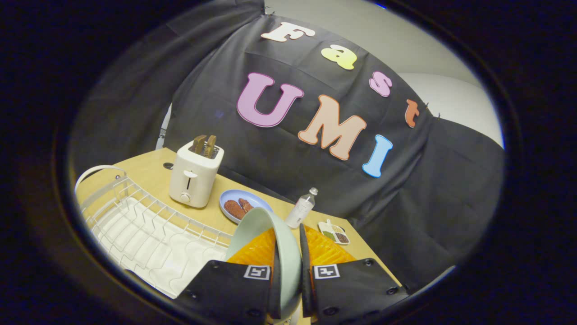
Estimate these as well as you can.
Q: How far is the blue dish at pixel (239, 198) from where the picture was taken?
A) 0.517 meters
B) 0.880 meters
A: A
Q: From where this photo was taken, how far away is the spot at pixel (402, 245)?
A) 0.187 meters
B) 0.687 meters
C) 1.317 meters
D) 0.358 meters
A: B
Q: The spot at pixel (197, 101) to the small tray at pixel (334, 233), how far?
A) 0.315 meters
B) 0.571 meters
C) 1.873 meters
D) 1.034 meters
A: D
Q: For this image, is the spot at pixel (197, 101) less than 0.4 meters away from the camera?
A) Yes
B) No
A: B
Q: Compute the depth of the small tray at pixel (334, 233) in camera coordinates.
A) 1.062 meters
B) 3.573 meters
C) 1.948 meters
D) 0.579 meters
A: D
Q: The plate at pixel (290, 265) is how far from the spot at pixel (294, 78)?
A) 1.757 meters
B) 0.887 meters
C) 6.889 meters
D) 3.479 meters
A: B
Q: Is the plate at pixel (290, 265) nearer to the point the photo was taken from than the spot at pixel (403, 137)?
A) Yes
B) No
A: A
